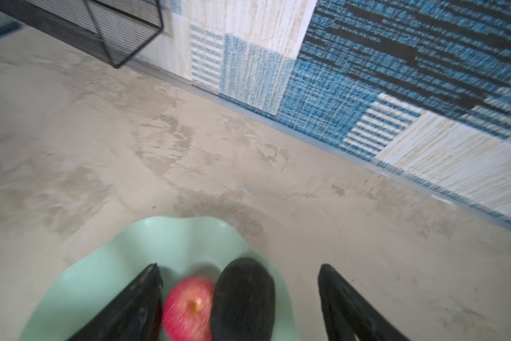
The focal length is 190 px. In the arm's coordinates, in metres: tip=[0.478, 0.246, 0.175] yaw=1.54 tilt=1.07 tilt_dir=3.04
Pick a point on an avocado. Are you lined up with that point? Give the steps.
Avocado: at (242, 301)
Going straight down, the gripper lands at: (224, 289)
Offset right in the image: about 0.014 m
Offset up in the image: about -0.008 m
Image right, in the arm's axes = (cos(yaw), sin(yaw)) = (cos(1.54), sin(1.54)) = (0.031, 1.000)
Image up, in the arm's axes = (-sin(yaw), cos(yaw)) = (-1.000, 0.031)
Move = offset right * image right + offset up * image up = 0.014 * (0.031, 1.000) + (-0.008) * (-1.000, 0.031) = (0.008, 0.014) m
Target = tip + move = (0.478, 0.246) + (0.008, 0.014) = (0.486, 0.260) m
Distance to move = sqrt(0.008^2 + 0.014^2) = 0.016 m
Lined up (within 0.02 m)? 0.016 < 0.02, so yes
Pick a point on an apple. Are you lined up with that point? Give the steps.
Apple: at (189, 310)
Going straight down, the gripper lands at: (224, 289)
Offset right in the image: about -0.029 m
Offset up in the image: about -0.013 m
Image right, in the arm's axes = (cos(yaw), sin(yaw)) = (cos(1.54), sin(1.54)) = (0.031, 1.000)
Image up, in the arm's axes = (-sin(yaw), cos(yaw)) = (-1.000, 0.031)
Move = offset right * image right + offset up * image up = -0.029 * (0.031, 1.000) + (-0.013) * (-1.000, 0.031) = (0.012, -0.029) m
Target = tip + move = (0.478, 0.246) + (0.012, -0.029) = (0.490, 0.217) m
Distance to move = sqrt(0.012^2 + (-0.029)^2) = 0.031 m
Lined up (within 0.02 m)? 0.031 >= 0.02, so no
